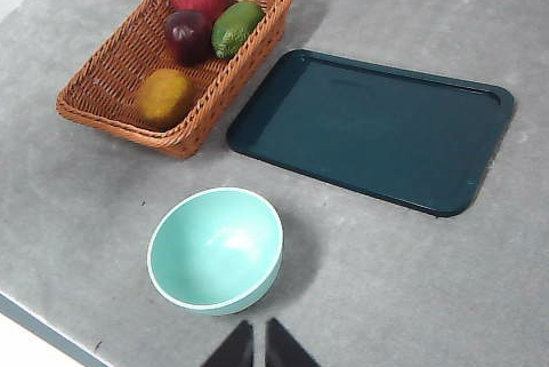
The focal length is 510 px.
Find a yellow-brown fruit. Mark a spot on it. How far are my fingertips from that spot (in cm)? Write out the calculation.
Where the fingertips would meet: at (261, 337), depth ≈ 12.3 cm
Yellow-brown fruit: at (164, 96), depth ≈ 56.4 cm
Forward = object depth - fingertip depth = 56.4 - 12.3 = 44.1 cm
Right of the fingertips ≈ -10.2 cm
Down from the fingertips ≈ -15.8 cm
Distance = √(forward² + right² + down²) = √(44.1² + (-10.2)² + (-15.8)²) = 47.9 cm
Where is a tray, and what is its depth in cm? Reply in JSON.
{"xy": [374, 128], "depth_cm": 53.4}
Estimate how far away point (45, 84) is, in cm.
72.0
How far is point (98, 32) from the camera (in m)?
0.761
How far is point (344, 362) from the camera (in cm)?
41.1
